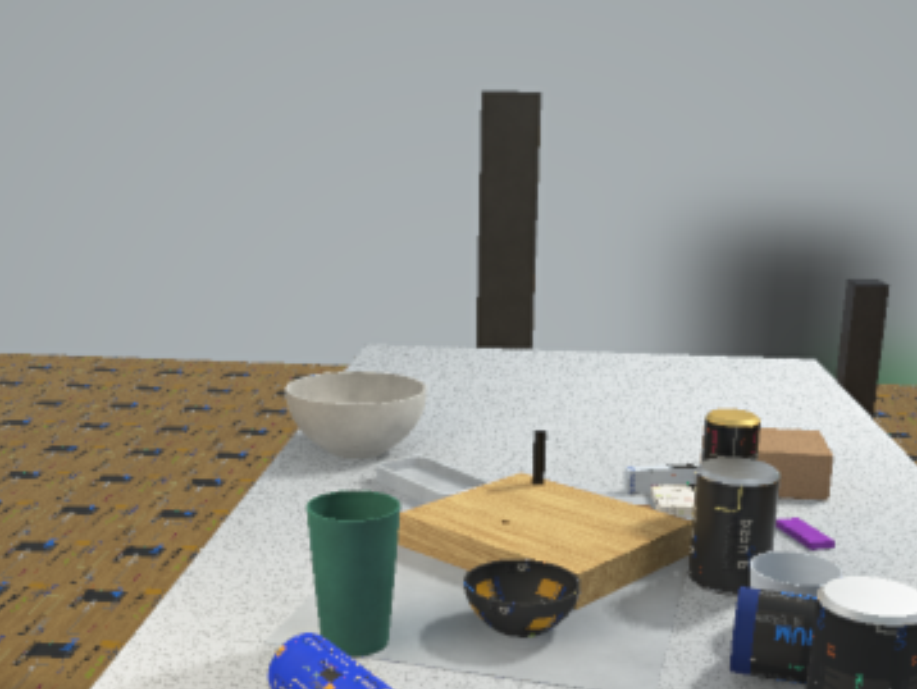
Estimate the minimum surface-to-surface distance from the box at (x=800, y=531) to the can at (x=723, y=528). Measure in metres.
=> 0.091
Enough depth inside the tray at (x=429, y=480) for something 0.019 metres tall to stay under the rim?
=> no
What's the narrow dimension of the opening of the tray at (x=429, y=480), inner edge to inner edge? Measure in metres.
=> 0.059
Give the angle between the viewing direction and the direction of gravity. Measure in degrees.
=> 78
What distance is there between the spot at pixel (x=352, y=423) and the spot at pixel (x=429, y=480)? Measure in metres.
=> 0.116
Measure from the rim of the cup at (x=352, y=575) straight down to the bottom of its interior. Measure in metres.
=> 0.111
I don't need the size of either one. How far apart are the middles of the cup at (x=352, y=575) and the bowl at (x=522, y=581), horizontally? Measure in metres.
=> 0.140
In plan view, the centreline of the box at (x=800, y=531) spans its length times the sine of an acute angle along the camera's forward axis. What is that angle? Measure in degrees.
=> 75
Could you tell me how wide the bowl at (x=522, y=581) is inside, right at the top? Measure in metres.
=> 0.091
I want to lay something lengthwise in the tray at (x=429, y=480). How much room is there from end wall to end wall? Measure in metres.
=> 0.128
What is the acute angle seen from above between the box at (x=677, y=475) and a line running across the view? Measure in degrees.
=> 11
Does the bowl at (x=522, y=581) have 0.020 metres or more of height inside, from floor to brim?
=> yes
